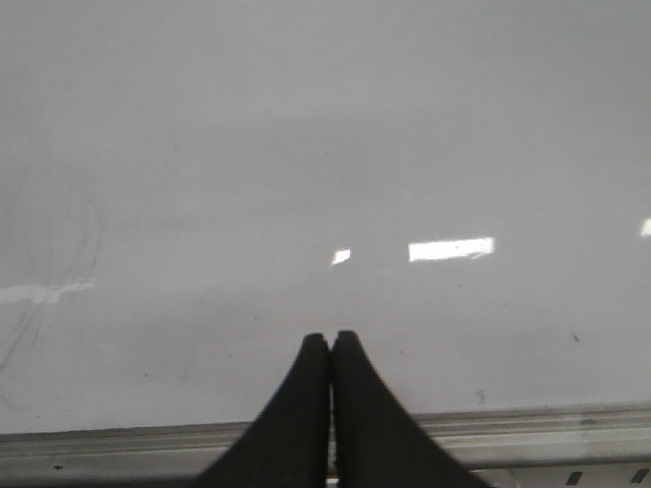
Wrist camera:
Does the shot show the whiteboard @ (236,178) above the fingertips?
Yes.
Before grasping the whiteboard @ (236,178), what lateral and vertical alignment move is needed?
3.5 cm left and 2.3 cm up.
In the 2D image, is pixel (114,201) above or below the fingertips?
Above.
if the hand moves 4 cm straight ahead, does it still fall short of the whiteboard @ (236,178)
Yes.
